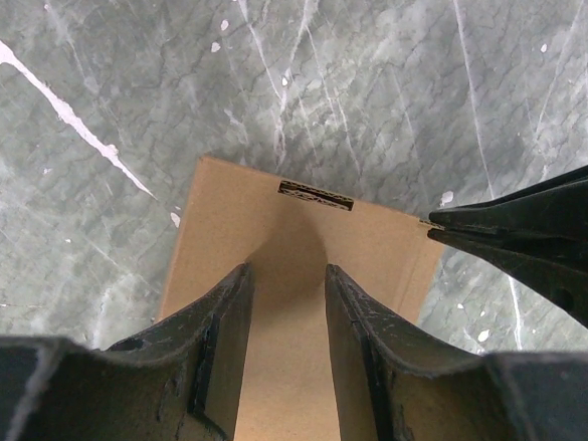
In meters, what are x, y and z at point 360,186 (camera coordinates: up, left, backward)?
(0.018, -0.035, -0.208)

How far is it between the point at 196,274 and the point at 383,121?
0.406 ft

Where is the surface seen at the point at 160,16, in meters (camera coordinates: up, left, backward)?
(0.090, 0.059, -0.173)

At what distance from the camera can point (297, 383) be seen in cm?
16.6

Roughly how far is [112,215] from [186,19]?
9.6 centimetres

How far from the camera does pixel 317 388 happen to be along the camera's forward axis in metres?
0.166

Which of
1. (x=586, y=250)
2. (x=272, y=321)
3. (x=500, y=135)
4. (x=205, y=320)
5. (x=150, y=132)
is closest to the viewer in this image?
(x=205, y=320)

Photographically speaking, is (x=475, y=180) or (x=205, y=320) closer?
(x=205, y=320)

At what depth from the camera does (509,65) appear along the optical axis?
215 millimetres

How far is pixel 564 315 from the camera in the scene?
0.846 ft

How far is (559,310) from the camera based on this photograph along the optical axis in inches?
10.08

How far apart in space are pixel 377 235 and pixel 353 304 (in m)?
0.059

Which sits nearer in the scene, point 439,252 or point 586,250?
point 586,250

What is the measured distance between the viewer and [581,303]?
0.408 feet

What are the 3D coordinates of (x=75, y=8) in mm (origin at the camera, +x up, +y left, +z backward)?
(90, 93, -165)

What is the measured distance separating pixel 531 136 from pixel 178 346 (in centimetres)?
23.4

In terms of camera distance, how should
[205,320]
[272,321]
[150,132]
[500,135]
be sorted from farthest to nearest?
[500,135] > [150,132] > [272,321] > [205,320]

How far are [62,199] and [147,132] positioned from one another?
4.9 centimetres

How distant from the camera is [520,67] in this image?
0.711ft

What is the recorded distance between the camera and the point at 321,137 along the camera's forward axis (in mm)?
199

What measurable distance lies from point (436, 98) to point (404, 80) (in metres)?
0.021

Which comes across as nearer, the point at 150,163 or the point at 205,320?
the point at 205,320

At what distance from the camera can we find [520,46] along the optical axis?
0.215 metres
